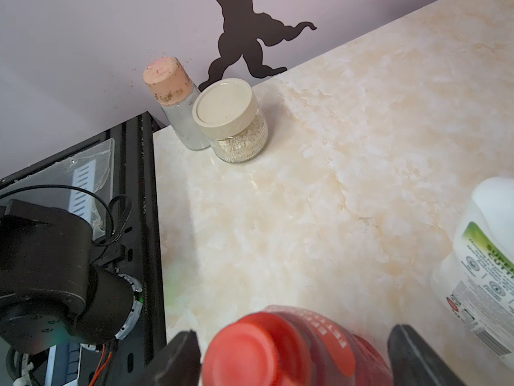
[request] fingers to the red bottle near 297,381 how far
Roughly is fine.
[reply] About 2 centimeters from the red bottle near 297,381.
